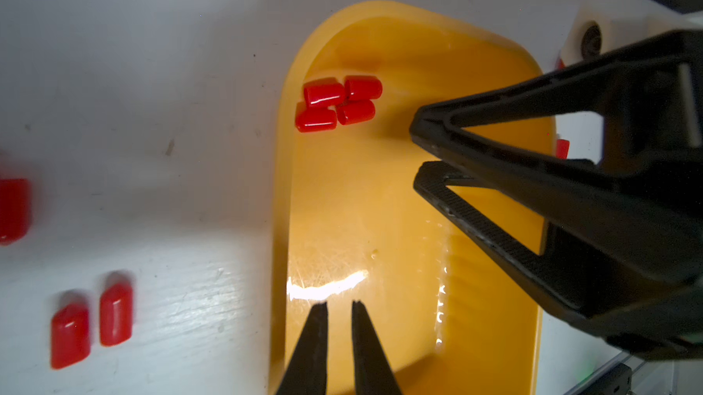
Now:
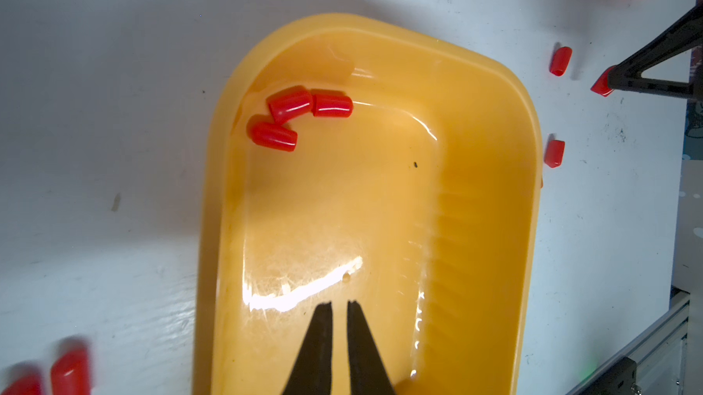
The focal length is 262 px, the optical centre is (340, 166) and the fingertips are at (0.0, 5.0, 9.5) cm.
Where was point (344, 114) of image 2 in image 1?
[374, 97]
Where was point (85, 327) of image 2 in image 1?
[131, 263]
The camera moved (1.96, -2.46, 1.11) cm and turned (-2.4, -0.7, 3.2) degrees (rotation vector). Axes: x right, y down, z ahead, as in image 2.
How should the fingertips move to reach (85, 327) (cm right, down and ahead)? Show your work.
In image 1: (131, 263)
Lens distortion: small
Corrected for the turn = (131, 263) rotated by (2.4, 0.7, -3.2) degrees = (145, 261)
Shift in y = 261 - 327 = -66 px
Pixels from centre = 261 - 166 = 95 px
Depth = (focal length * move down - pixels from centre * move ahead) / shift = (262 * (-2.46) - 95 * 1.11) / (-66) = (-644.52 - 105.45) / (-66) = -749.97 / (-66) = 11.4 cm
Right of the camera ~ -11.2 cm
Down from the camera ~ 6.6 cm
Offset = (right, down, depth) - fingertips = (-11.2, 6.6, 11.4) - (0.0, 5.0, 9.5) = (-11.2, 1.6, 1.9) cm
Between the fingers? no
